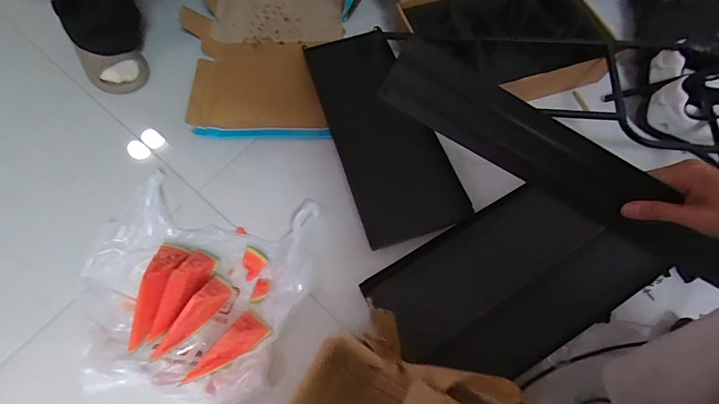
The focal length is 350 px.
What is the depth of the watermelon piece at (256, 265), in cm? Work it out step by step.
Edges: (251, 246), (251, 281)
Actual size ≈ 5.8 cm
Size in the image = 281 − 246 = 35 px
Distance = focal length × actual size ÷ size in the image = 350 × 5.8 ÷ 35 = 58.0 cm
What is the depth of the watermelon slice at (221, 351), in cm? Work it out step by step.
Edges: (183, 383), (254, 313)
Actual size ≈ 14.1 cm
Size in the image = √((254 − 183)² + (383 − 313)²) = 100 px
Distance = focal length × actual size ÷ size in the image = 350 × 14.1 ÷ 100 = 49.4 cm
